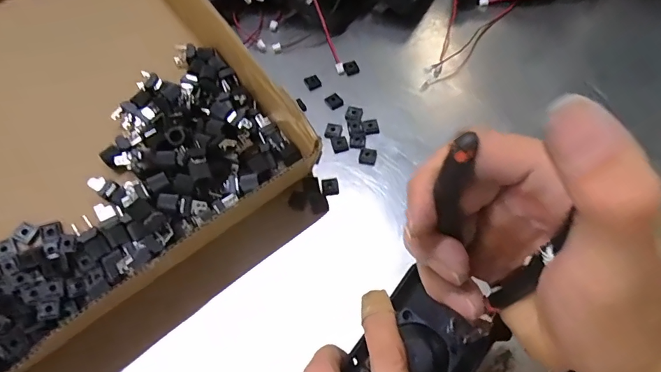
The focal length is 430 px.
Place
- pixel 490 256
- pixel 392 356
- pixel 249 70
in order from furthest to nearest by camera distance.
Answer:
pixel 249 70 → pixel 392 356 → pixel 490 256

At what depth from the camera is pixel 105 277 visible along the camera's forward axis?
305 millimetres

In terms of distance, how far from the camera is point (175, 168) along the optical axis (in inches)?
12.24

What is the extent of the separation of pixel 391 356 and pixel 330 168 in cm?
17.0

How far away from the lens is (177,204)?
30.4 centimetres

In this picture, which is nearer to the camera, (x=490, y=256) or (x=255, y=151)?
(x=490, y=256)

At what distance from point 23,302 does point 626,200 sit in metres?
0.33

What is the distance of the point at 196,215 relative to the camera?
0.994ft

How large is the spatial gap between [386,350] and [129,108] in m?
0.26

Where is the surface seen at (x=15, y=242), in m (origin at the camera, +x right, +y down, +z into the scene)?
(-0.219, 0.039, 0.302)

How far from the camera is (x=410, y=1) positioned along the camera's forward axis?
443mm

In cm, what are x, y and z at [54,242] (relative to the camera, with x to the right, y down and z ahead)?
(-19.1, 3.9, 30.1)

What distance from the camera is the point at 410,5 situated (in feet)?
1.46

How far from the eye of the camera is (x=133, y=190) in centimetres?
30.2

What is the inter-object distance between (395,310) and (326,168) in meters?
0.14

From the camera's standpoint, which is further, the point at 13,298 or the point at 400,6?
the point at 400,6

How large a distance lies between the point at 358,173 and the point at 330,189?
2.7 cm

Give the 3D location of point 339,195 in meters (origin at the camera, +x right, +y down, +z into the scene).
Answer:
(0.007, 0.007, 0.342)

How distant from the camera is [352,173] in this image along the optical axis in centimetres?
35.1

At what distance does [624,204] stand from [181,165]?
27.1cm

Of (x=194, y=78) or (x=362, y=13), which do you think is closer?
(x=194, y=78)

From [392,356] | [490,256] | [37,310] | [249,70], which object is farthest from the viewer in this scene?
[249,70]

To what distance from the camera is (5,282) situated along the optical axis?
289mm
